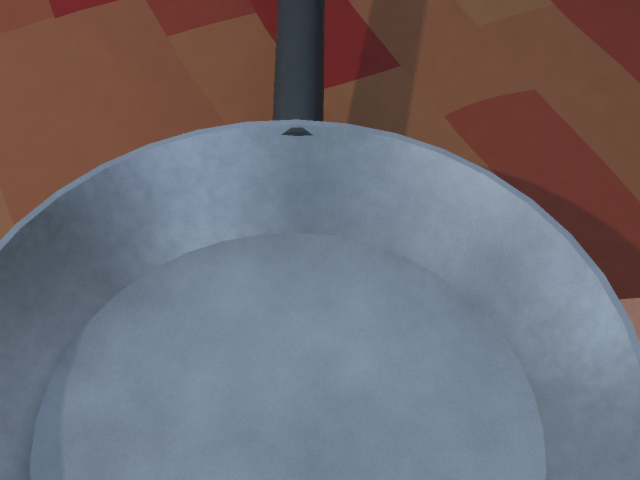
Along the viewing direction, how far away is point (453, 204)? The camera is 362mm from point (453, 204).
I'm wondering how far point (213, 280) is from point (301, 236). That's roughly 43mm.
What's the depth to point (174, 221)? Roughly 372mm from the viewpoint.
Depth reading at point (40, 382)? About 333mm.
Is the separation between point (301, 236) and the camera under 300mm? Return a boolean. false
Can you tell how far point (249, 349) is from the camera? Depth: 348mm.
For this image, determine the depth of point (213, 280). 369mm from the camera.
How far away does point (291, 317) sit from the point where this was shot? Maybe 358mm.
